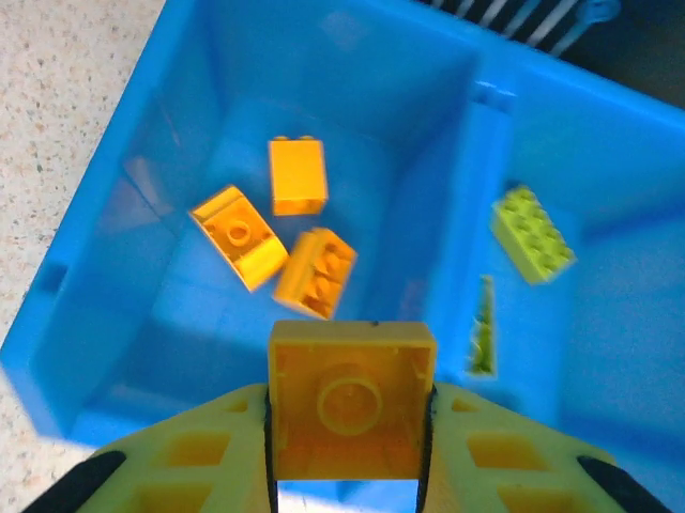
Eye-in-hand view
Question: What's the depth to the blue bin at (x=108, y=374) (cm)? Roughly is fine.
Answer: approx. 21 cm

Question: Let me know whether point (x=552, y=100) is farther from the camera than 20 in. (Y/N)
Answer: N

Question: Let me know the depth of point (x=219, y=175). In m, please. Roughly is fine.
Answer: approx. 0.28 m

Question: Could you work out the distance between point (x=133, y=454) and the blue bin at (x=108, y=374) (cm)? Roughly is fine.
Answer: approx. 18 cm

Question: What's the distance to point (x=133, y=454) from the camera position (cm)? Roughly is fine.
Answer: approx. 6 cm

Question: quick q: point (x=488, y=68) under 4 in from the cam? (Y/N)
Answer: N

